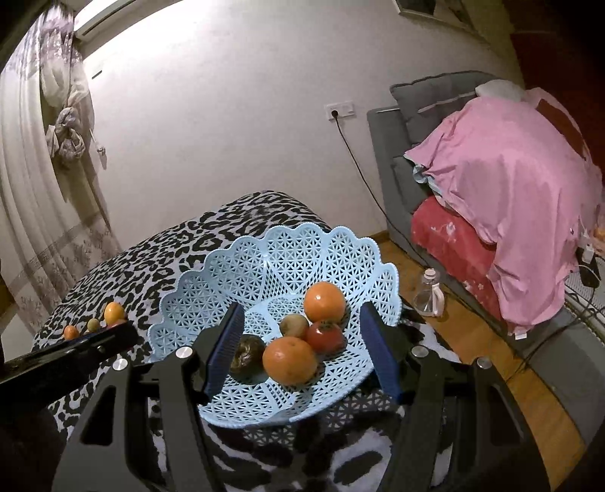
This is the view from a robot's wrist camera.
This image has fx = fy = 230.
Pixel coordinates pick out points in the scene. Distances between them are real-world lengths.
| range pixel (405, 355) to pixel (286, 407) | 9 cm. |
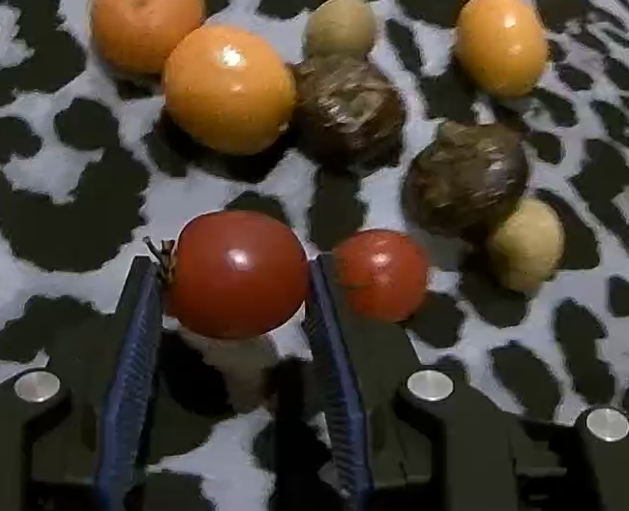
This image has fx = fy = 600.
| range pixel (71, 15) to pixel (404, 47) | 13 cm. |
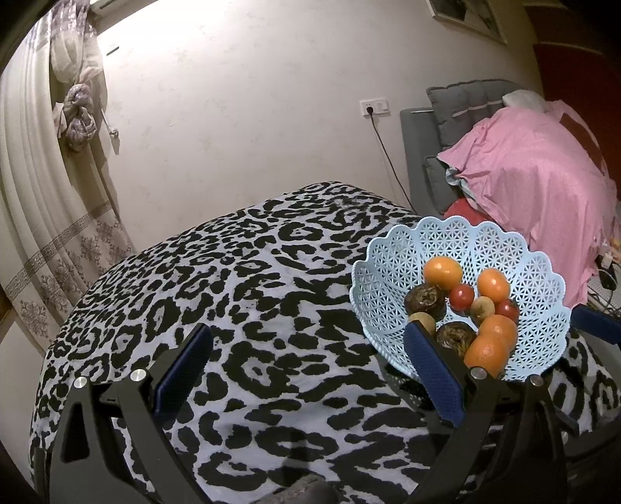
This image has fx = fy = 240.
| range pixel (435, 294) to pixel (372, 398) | 11 cm. |
